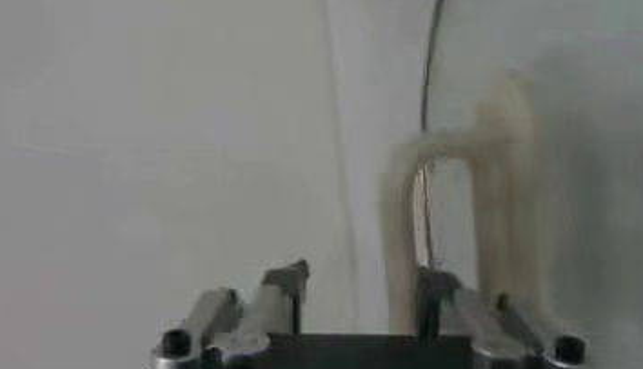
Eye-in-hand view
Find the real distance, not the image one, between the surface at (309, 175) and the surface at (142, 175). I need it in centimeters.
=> 15.3 centimetres
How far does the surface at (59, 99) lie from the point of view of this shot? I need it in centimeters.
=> 53.1 centimetres
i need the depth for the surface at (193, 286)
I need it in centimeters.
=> 56.0 centimetres
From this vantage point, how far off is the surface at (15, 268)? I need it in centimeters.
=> 53.4 centimetres
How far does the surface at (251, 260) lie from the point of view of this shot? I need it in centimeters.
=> 56.7 centimetres
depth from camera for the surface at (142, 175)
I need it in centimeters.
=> 54.6 centimetres
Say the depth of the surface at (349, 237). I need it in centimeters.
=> 57.8 centimetres
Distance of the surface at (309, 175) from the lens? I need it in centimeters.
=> 57.0 centimetres
